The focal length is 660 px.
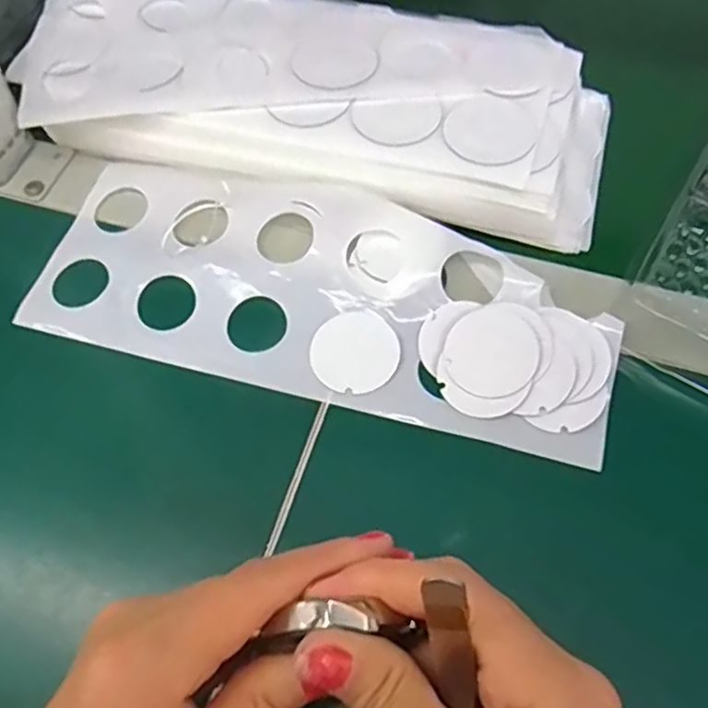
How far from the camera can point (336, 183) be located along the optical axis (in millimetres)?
331

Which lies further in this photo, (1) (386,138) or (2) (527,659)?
(1) (386,138)

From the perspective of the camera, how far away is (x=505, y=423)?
28.9cm

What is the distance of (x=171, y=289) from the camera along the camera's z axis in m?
0.33

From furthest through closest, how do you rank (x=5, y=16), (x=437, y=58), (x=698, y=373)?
1. (x=5, y=16)
2. (x=437, y=58)
3. (x=698, y=373)

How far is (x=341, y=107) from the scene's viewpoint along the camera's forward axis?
13.01 inches

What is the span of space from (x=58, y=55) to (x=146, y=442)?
248mm

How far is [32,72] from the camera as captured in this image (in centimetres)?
35.1

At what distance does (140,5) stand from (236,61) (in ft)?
0.25

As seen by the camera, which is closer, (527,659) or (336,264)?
(527,659)

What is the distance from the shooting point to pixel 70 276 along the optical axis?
33.3cm

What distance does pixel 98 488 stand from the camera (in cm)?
45.1

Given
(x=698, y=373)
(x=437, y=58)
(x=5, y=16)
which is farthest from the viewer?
(x=5, y=16)

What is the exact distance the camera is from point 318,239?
12.73 inches

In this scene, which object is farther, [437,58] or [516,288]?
[437,58]

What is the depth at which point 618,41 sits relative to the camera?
435mm

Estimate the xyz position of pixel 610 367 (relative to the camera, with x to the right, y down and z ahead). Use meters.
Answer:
(0.111, 0.006, 0.288)

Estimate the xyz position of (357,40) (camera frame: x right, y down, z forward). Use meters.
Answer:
(0.002, -0.165, 0.349)

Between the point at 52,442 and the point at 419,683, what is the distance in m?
0.34

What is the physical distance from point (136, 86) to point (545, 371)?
25.1 cm

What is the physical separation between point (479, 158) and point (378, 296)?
0.264ft

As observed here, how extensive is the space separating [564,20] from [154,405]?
15.55 inches

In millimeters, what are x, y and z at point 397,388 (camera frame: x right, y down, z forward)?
(20, 16, 298)
